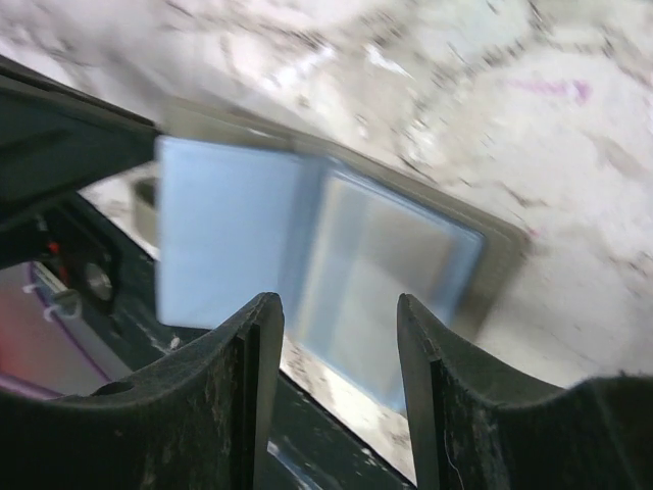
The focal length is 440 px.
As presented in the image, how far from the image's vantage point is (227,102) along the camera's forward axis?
21.1cm

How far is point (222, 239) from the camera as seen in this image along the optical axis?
180 millimetres

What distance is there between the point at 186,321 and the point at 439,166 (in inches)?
5.02

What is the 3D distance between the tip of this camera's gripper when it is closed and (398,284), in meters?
0.036

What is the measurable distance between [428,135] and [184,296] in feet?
0.395

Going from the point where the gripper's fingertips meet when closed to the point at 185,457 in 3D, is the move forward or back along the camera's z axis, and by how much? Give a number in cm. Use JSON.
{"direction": "back", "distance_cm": 8.0}

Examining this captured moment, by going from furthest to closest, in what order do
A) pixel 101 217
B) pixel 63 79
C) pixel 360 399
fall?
pixel 101 217, pixel 63 79, pixel 360 399

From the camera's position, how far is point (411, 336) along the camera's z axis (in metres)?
0.112

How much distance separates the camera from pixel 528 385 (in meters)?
0.071

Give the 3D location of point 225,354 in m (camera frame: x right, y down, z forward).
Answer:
(-0.021, 0.023, 0.094)

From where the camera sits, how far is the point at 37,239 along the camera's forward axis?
0.354 meters

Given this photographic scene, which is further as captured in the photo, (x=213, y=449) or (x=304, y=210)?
(x=304, y=210)

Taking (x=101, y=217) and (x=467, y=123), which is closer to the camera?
(x=467, y=123)

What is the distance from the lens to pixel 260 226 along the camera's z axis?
0.586 feet

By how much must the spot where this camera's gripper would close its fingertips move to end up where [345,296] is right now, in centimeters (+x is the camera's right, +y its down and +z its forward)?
(0.4, 0.3, 4.3)

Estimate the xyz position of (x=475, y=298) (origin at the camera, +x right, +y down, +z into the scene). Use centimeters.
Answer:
(5.6, 2.0, 16.2)

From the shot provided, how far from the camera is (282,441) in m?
0.282

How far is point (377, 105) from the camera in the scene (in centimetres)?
16.5

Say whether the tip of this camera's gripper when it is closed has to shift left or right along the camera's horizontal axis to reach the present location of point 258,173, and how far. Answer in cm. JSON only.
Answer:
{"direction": "left", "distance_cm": 2.9}

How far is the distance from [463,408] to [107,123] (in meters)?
0.178

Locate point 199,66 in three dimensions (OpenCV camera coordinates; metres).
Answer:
(-0.060, -0.085, 0.214)

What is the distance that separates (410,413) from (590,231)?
0.265ft

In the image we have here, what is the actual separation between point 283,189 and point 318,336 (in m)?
0.075

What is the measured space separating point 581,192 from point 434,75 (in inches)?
2.42

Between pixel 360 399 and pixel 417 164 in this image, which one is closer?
pixel 417 164

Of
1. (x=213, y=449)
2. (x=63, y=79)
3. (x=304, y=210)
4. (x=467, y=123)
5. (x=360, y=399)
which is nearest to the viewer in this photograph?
(x=213, y=449)

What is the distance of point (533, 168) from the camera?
0.139 m
